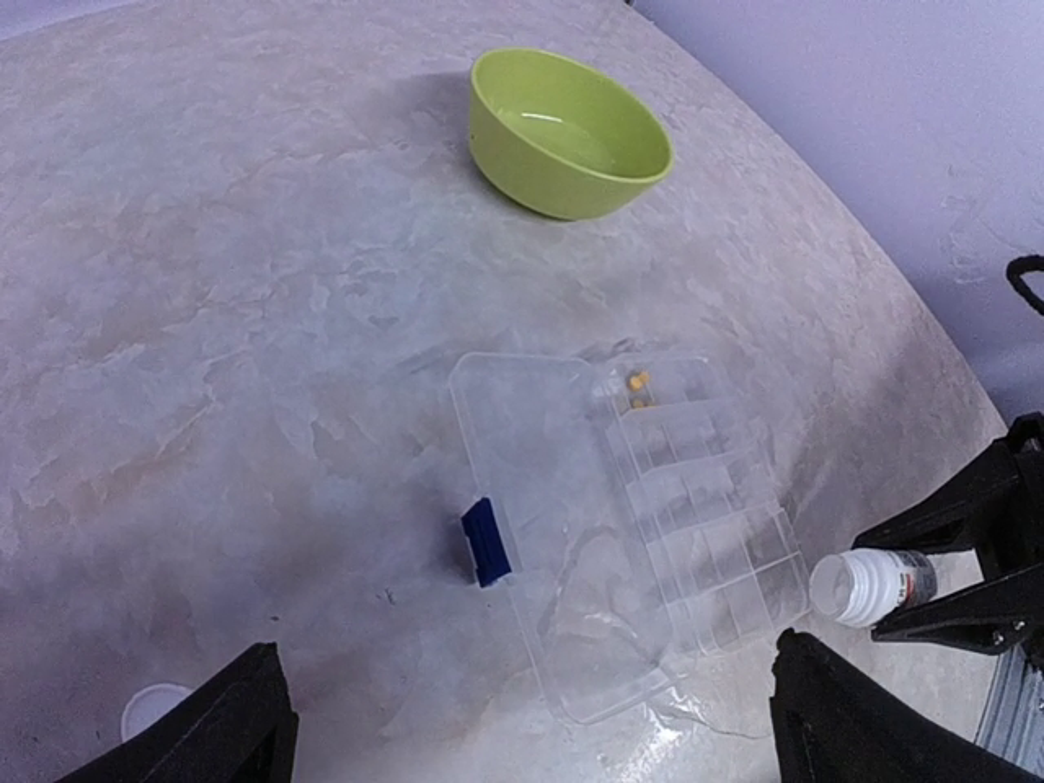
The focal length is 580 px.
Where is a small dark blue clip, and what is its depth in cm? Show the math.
Location: (480, 522)
Endpoints: (473, 506), (496, 579)
Size in the image = sqrt((496 - 473)^2 + (579 - 506)^2) = 77 px
Physical size: about 2.5 cm
Depth = focal length * physical size / size in the image = 580 * 2.5 / 77 = 18.8 cm
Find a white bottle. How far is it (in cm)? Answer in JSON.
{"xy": [860, 586], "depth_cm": 18.1}
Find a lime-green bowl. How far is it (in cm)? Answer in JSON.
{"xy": [563, 139], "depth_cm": 31.3}
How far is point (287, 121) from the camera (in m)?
0.257
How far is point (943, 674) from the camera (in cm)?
24.7
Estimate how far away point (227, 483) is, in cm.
16.7
